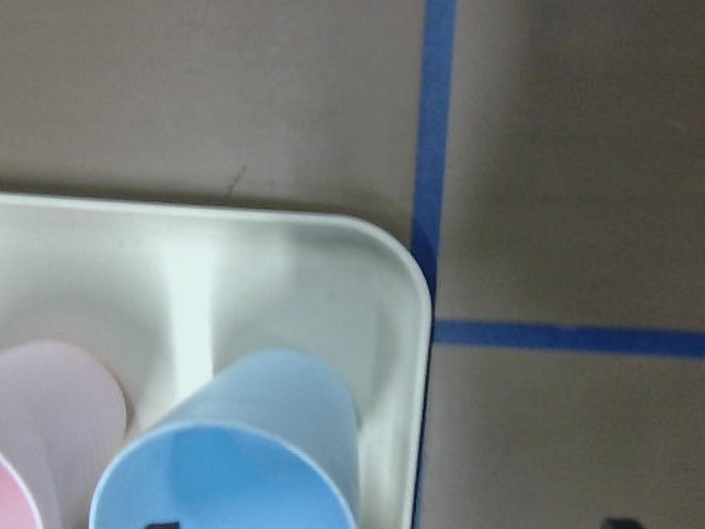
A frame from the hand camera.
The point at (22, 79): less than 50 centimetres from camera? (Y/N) Y
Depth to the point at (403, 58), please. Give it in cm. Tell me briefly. Around 22.8 centimetres.
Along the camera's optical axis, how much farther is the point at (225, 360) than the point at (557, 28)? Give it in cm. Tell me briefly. Looks like 3.8 centimetres.
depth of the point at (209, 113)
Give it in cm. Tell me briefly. Depth: 23.9 centimetres.
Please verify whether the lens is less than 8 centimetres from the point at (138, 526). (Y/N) N
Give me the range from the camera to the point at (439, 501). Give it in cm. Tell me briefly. 26.7 centimetres, roughly.
